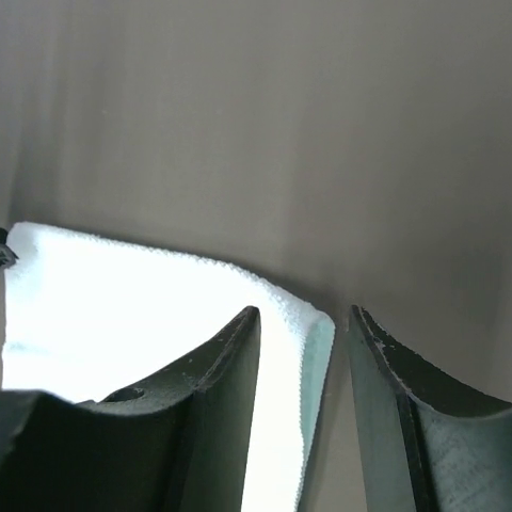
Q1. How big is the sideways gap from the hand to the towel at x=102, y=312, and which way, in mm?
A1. left 123

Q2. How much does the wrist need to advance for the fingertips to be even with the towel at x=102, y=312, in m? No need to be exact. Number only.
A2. 0.06

